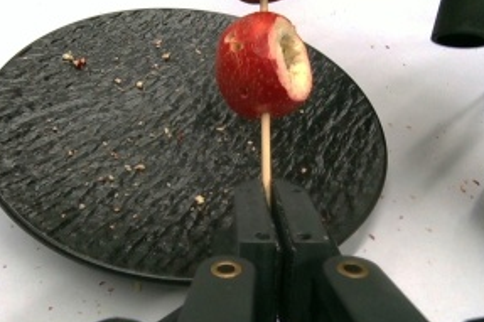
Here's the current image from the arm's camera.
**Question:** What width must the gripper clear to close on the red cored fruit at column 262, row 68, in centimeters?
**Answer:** about 2.6 cm

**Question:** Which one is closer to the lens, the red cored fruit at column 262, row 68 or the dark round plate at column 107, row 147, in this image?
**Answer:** the red cored fruit

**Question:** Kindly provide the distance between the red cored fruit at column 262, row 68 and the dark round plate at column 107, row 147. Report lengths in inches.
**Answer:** about 4.4 in

